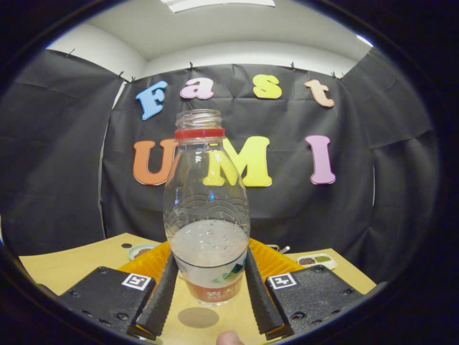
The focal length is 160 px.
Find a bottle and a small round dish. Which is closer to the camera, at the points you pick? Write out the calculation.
Bottle: pixel (207, 221), depth ~ 9.1 cm
Small round dish: pixel (132, 252), depth ~ 53.3 cm
Compare the depths: 9.1 < 53.3
Closer: bottle
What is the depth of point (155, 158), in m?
0.89
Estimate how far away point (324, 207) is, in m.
0.64
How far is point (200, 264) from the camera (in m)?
0.09
